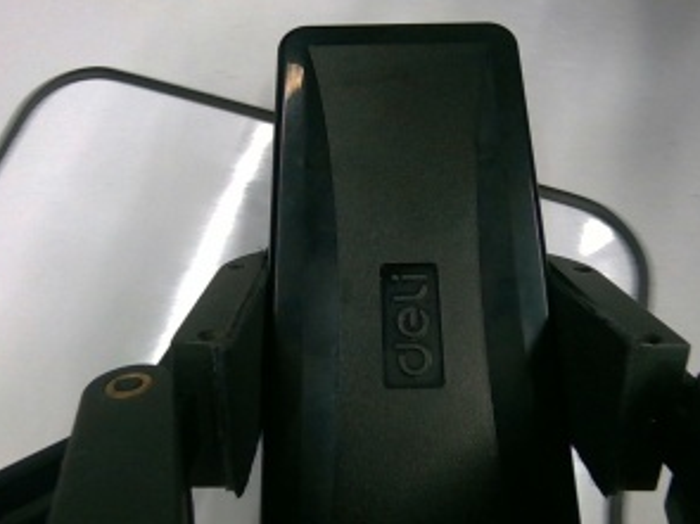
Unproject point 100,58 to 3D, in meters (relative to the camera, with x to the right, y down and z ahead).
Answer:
(-0.072, -0.059, 0.149)

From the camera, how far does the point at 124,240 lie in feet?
0.424

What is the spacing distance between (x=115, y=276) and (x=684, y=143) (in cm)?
15.1

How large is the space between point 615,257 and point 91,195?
132mm

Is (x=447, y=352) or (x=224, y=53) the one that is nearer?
(x=447, y=352)

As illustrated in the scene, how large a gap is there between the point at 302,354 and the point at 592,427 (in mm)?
43

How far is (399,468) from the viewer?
7.4 cm

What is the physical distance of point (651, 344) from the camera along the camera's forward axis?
0.202ft

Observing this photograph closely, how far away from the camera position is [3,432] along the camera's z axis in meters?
0.117

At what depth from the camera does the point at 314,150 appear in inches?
3.49

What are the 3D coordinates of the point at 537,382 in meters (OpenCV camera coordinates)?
(0.028, 0.018, 0.077)

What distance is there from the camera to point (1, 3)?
15.6 centimetres

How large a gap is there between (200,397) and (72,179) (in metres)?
0.096

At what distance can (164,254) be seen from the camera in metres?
0.128

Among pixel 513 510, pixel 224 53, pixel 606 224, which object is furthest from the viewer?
pixel 224 53

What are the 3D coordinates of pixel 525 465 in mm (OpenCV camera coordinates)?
(25, 29, 74)

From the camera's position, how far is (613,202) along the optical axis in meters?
0.130

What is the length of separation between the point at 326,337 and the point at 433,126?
41 millimetres

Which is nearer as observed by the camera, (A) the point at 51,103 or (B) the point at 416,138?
(B) the point at 416,138

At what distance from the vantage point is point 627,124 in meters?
0.137

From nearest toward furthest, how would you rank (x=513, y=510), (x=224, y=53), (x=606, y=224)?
(x=513, y=510)
(x=606, y=224)
(x=224, y=53)

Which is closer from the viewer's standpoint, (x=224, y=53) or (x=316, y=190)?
(x=316, y=190)

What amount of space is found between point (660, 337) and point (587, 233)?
2.59 inches
